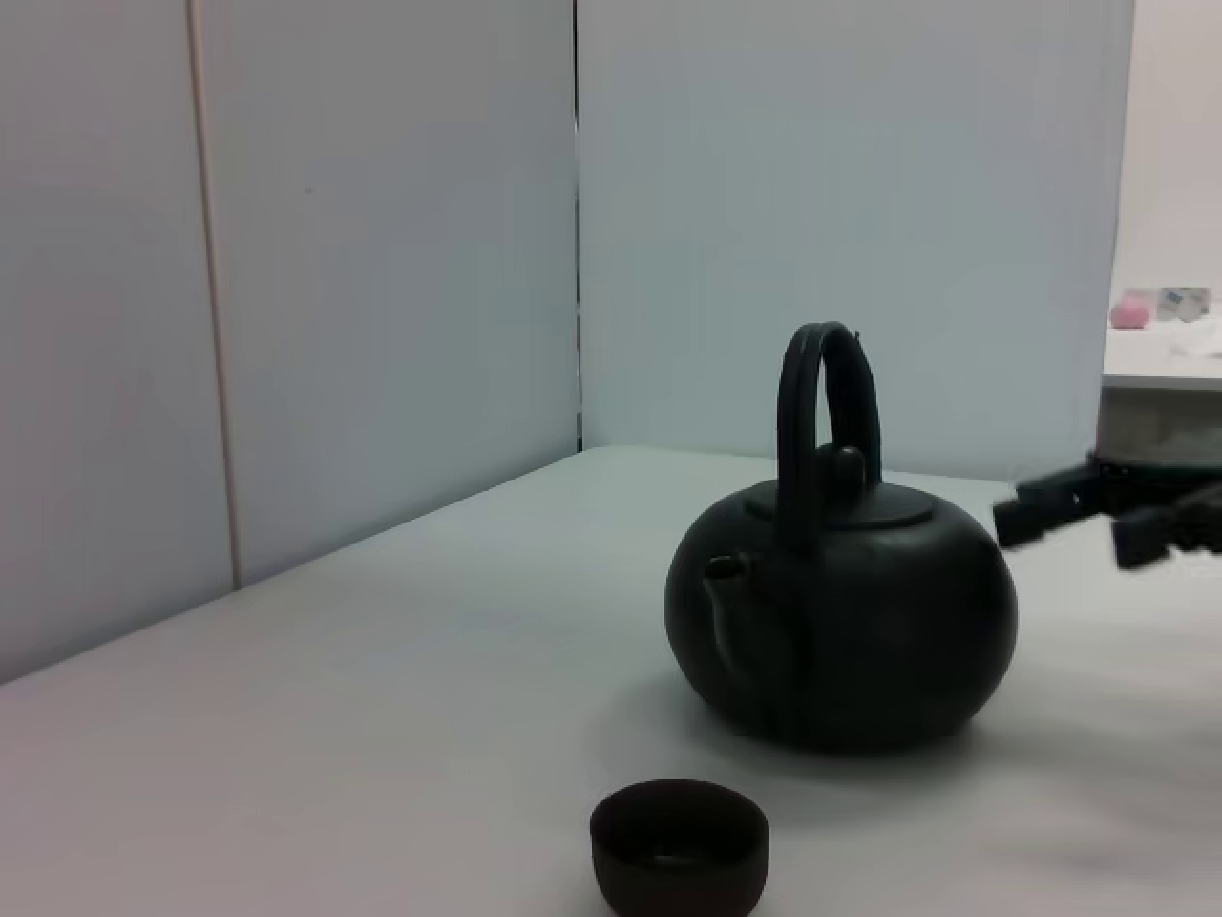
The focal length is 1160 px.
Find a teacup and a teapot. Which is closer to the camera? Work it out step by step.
Teacup: pixel (678, 845), depth: about 36.1 cm
Teapot: pixel (841, 610), depth: about 39.8 cm
Compare the depths: 36.1 < 39.8
Answer: teacup
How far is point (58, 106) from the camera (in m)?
0.508
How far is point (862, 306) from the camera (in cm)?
86.8
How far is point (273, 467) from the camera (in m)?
0.650
